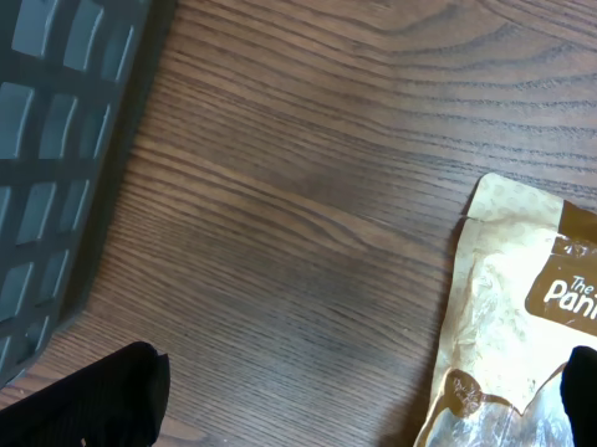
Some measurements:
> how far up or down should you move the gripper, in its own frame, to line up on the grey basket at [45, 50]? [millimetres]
66 millimetres up
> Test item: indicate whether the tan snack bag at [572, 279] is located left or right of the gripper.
right
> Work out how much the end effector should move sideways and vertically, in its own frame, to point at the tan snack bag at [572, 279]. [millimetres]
111 millimetres to the right, then 43 millimetres down
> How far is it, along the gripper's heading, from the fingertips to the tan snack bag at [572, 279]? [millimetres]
101 millimetres
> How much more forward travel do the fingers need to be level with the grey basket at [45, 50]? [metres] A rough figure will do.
0.08 metres
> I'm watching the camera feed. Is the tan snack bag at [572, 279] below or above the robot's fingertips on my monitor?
above
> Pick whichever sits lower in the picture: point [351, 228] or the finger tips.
the finger tips
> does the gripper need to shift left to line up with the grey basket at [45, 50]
yes
